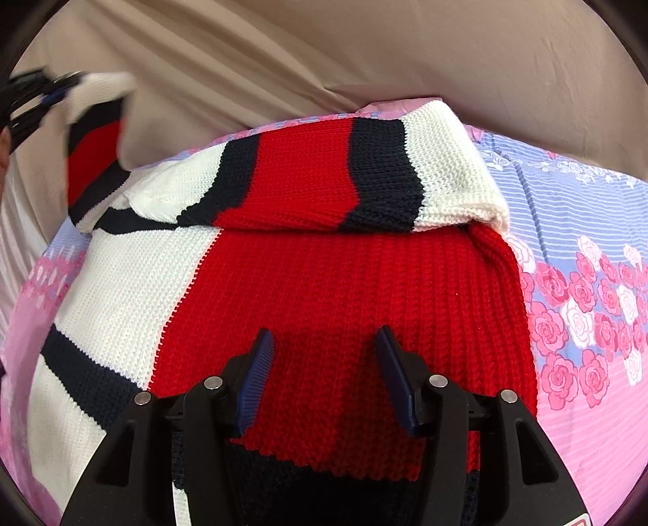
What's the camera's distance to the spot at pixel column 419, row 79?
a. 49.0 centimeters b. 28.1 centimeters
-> b
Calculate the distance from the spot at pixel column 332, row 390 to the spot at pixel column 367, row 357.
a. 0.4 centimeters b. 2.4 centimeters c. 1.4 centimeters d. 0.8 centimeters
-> b
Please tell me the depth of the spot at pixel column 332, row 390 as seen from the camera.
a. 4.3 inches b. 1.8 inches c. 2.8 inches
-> a
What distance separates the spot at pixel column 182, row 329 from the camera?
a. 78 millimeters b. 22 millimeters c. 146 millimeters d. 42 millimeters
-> c
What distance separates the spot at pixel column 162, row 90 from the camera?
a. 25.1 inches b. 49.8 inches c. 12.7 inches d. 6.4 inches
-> c
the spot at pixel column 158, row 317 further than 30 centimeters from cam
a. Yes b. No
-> b
